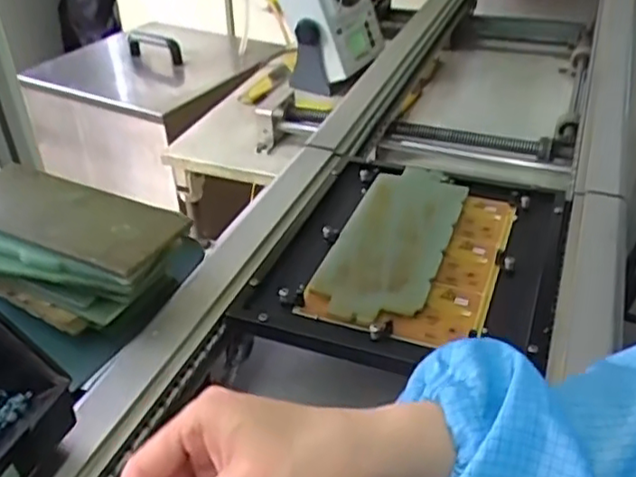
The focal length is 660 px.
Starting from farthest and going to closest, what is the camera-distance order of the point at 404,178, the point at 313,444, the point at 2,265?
the point at 404,178 > the point at 2,265 > the point at 313,444

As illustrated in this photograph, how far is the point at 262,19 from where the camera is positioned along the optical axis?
140.1cm

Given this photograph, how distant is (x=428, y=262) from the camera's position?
543 mm

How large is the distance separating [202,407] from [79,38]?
2149mm

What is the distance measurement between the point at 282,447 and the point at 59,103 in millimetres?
1127

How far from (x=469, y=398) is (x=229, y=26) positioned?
5.190 ft

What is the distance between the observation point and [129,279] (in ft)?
1.491

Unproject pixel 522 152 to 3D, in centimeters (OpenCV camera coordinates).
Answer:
(27.2, -11.5, 87.3)

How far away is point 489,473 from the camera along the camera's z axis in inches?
11.17

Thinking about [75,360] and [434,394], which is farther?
[75,360]

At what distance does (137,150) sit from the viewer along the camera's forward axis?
1278mm

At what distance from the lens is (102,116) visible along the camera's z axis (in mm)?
1247

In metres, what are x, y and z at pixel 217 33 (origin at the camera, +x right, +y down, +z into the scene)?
(-0.268, -0.545, 1.748)

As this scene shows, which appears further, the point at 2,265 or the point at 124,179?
the point at 124,179

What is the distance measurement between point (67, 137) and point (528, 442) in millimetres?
1193

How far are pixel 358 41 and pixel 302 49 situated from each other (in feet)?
0.325

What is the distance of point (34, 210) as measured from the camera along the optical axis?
50.1 centimetres

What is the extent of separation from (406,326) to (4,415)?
275 mm

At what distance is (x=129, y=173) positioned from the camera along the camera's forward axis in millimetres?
1303

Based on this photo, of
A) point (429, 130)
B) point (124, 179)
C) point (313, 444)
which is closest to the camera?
point (313, 444)

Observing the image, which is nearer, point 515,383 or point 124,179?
point 515,383

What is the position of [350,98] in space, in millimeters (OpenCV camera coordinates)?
(32, -134, 627)

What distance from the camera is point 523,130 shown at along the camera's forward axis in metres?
1.505
